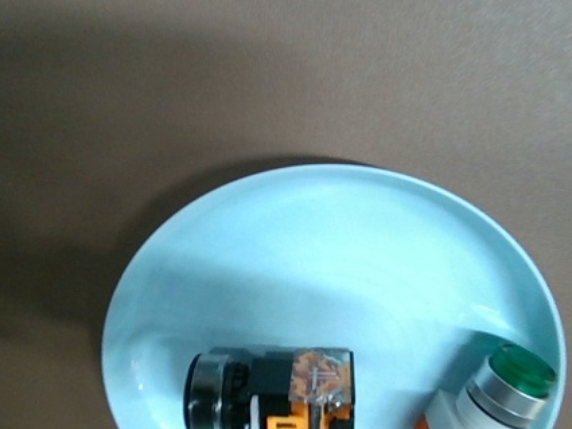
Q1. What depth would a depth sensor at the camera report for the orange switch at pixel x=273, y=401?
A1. About 19.2 centimetres.

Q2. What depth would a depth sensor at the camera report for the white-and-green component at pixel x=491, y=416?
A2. About 19.4 centimetres.

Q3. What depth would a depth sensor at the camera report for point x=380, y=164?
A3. About 19.9 centimetres.

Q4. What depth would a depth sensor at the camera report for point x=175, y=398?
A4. About 23.1 centimetres.

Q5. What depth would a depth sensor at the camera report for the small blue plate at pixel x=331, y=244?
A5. About 20.6 centimetres.

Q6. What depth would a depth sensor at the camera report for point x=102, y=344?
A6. About 21.1 centimetres.

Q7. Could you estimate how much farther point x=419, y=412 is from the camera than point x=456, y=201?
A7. About 4.3 centimetres.

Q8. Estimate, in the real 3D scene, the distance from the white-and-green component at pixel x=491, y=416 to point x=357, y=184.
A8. About 10.2 centimetres.

